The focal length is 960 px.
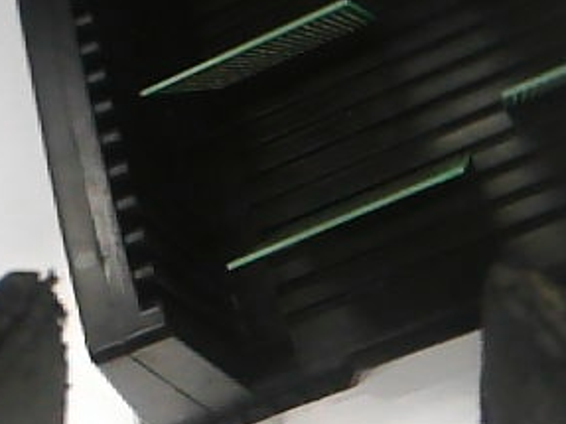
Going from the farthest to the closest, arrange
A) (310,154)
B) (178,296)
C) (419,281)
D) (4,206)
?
(4,206), (310,154), (419,281), (178,296)

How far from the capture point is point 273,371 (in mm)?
288

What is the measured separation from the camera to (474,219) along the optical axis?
0.28 m

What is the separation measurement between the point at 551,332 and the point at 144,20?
22.3cm

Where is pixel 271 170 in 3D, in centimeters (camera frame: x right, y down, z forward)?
(-0.4, -1.3, 30.8)

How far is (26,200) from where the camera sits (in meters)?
0.35

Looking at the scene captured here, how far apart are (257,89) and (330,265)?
0.212 feet

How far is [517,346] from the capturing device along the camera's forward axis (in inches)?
4.12

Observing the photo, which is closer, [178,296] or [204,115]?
[178,296]

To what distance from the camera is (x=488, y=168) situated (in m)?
0.29

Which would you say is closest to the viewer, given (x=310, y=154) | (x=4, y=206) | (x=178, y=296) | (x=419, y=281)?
(x=178, y=296)

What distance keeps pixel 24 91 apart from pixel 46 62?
114 mm

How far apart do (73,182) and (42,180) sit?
0.11 meters

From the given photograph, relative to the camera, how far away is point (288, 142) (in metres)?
0.31

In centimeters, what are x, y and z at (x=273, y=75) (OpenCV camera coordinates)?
(-0.3, -4.5, 31.5)

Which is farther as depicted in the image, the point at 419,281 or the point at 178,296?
the point at 419,281

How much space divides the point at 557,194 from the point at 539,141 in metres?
0.02

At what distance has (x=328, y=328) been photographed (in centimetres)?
28.6

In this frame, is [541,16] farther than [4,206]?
No

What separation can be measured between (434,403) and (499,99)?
0.305ft

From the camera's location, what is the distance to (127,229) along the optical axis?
0.24 metres

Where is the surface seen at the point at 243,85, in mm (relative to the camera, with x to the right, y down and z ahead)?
(-13, -42, 317)

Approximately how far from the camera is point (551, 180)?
0.922 ft
